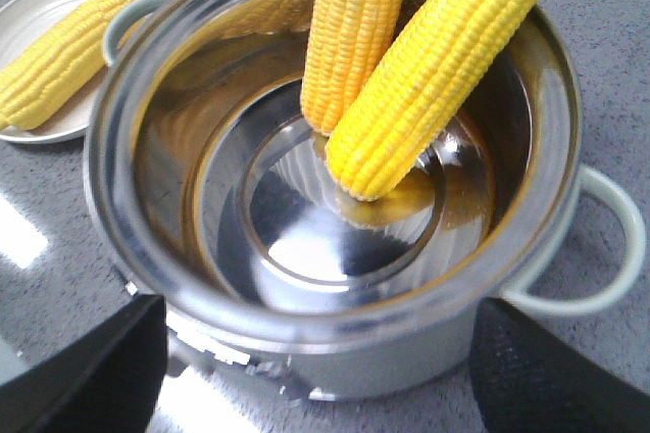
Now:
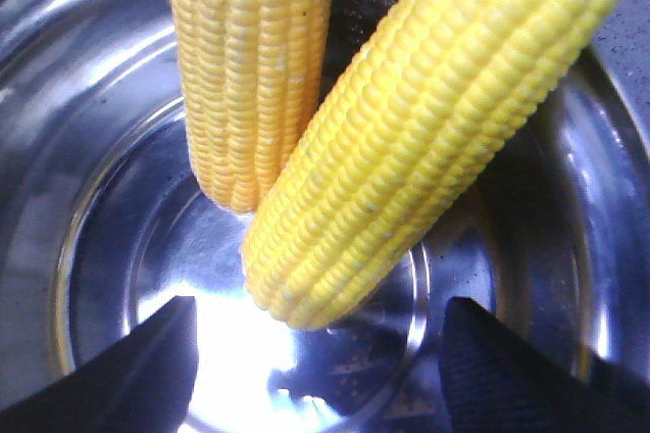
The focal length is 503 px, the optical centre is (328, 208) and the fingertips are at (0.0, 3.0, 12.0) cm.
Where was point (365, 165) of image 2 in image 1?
[417, 61]
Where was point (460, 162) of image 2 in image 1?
[468, 60]
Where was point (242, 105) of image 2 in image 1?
[348, 40]
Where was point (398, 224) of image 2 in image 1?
[430, 100]
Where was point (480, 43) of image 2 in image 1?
out of view
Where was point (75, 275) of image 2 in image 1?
[215, 161]
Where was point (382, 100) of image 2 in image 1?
[430, 23]
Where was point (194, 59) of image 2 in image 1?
[326, 13]
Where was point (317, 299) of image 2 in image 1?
[376, 162]
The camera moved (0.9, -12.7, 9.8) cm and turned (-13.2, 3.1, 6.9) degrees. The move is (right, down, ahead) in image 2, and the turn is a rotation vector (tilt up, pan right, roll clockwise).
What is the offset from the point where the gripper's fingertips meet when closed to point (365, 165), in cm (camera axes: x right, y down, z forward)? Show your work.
Match in image 1: (417, 61)
Lens distortion: small
With the camera's turn undone = (417, 61) rotated by (13.2, -3.1, -6.9) degrees = (369, -84)
Parallax in y = -84 - 165 = -249 px
Pixels from centre = -84 - 208 = -292 px
Depth = (focal length · move down - pixels from centre · move ahead) / parallax = (503 · (-12.7) - (-292) · 9.8) / (-249) = (-6388.1 - (-2861.6)) / (-249) = -3526.5 / (-249) = 14.2 cm
Right of the camera = (x - centre x) · depth / focal length = (365 - 328) · 14.2 / 503 = 1.0 cm
Down from the camera = (y - centre y) · depth / focal length = (165 - 208) · 14.2 / 503 = -1.2 cm
Offset = (right, down, depth) - fingertips = (1.0, -1.2, 14.2) - (0.0, 3.0, 12.0) = (1.0, -4.2, 2.2) cm
Would closing now pinch that exact spot? no
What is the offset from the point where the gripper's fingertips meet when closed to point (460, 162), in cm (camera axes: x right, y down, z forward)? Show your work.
Match in image 1: (468, 60)
Lens distortion: small
With the camera's turn undone = (468, 60) rotated by (13.2, -3.1, -6.9) degrees = (424, -91)
Parallax in y = -91 - 162 = -253 px
Pixels from centre = -91 - 208 = -299 px
Depth = (focal length · move down - pixels from centre · move ahead) / parallax = (503 · (-12.7) - (-299) · 9.8) / (-253) = (-6388.1 - (-2930.2)) / (-253) = -3457.9 / (-253) = 13.7 cm
Right of the camera = (x - centre x) · depth / focal length = (460 - 328) · 13.7 / 503 = 3.6 cm
Down from the camera = (y - centre y) · depth / focal length = (162 - 208) · 13.7 / 503 = -1.3 cm
Offset = (right, down, depth) - fingertips = (3.6, -1.3, 13.7) - (0.0, 3.0, 12.0) = (3.6, -4.3, 1.7) cm
Would closing now pinch that exact spot? no
